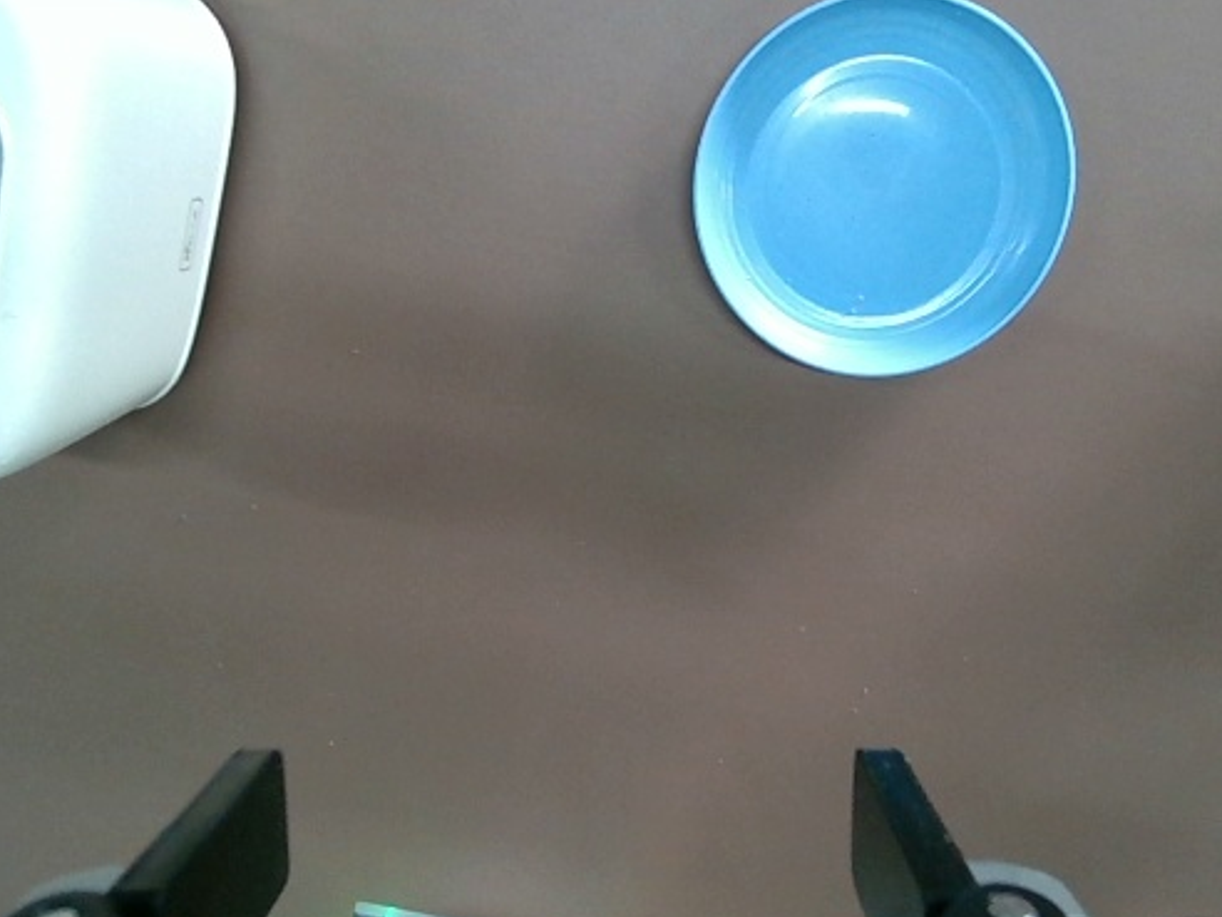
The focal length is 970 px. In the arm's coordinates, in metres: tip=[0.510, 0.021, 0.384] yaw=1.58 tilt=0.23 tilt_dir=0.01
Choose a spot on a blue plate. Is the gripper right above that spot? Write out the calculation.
Blue plate: pixel (882, 185)
Where the gripper would land: (614, 299)
Gap right in the picture ≈ 0.146 m
Gap up in the picture ≈ 0.062 m
Picture right, in the arm's axes = (cos(yaw), sin(yaw)) = (cos(1.58), sin(1.58)) = (-0.009, 1.000)
Picture up, in the arm's axes = (-sin(yaw), cos(yaw)) = (-1.000, -0.009)
Move = gap right × picture right + gap up × picture up = 0.146 × (-0.009, 1.000) + 0.062 × (-1.000, -0.009) = (-0.063, 0.145) m
Goal = tip + move = (0.510, 0.021) + (-0.063, 0.145) = (0.447, 0.166) m
Length of the move = √((-0.063)² + 0.145²) = 0.158 m
Lined up (within 0.02 m)? 0.158 ≥ 0.02, so no
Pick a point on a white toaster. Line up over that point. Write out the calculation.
White toaster: pixel (33, 90)
Where the gripper would land: (614, 299)
Gap right in the picture ≈ -0.209 m
Gap up in the picture ≈ 0.116 m
Picture right, in the arm's axes = (cos(yaw), sin(yaw)) = (cos(1.58), sin(1.58)) = (-0.009, 1.000)
Picture up, in the arm's axes = (-sin(yaw), cos(yaw)) = (-1.000, -0.009)
Move = gap right × picture right + gap up × picture up = -0.209 × (-0.009, 1.000) + 0.116 × (-1.000, -0.009) = (-0.114, -0.210) m
Goal = tip + move = (0.510, 0.021) + (-0.114, -0.210) = (0.396, -0.189) m
Length of the move = √((-0.114)² + (-0.210)²) = 0.239 m
Lined up before the move (within 0.02 m)? 0.239 ≥ 0.02, so no
